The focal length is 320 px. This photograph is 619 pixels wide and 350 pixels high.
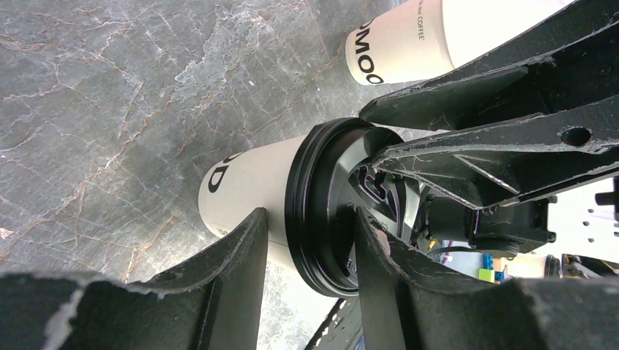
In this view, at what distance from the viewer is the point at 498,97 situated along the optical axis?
16.0 centimetres

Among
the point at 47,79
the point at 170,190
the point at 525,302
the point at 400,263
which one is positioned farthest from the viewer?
the point at 170,190

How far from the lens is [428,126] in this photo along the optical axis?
17.8 centimetres

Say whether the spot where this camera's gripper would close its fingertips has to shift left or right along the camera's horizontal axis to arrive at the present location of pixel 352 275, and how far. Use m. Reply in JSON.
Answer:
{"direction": "right", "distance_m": 0.018}

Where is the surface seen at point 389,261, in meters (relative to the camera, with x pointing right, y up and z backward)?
(0.020, -0.023, -0.085)

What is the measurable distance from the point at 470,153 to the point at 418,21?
17.9cm

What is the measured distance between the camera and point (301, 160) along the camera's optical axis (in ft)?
0.432

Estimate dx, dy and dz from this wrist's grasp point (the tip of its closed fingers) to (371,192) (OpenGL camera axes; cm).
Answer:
(2.9, 1.1, -0.1)

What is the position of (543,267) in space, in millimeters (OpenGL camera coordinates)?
(566, -226, -772)

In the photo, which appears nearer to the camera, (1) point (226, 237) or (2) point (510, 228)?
(1) point (226, 237)

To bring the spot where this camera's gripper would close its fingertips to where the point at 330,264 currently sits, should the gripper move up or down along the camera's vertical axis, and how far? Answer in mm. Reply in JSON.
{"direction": "down", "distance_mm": 18}

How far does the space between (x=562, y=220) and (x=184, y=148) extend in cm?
39.9

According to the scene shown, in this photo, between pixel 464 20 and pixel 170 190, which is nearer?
pixel 170 190

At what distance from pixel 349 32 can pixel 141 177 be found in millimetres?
264

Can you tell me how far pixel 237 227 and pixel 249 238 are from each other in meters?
0.013

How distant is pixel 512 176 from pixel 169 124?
19.9 centimetres

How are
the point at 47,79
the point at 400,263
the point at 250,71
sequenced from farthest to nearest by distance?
the point at 250,71 → the point at 47,79 → the point at 400,263

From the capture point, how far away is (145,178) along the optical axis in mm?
186

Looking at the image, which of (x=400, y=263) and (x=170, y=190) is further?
(x=170, y=190)

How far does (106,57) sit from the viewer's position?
0.172m

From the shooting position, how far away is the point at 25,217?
0.146 metres

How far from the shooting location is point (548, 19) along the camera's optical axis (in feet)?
0.462

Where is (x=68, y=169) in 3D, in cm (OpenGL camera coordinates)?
(-12.5, 0.3, -15.9)

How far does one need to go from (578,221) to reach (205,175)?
39.6cm

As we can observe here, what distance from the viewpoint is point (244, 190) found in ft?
0.528

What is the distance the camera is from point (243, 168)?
17.1 cm

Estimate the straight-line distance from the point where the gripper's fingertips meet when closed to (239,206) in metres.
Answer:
0.039
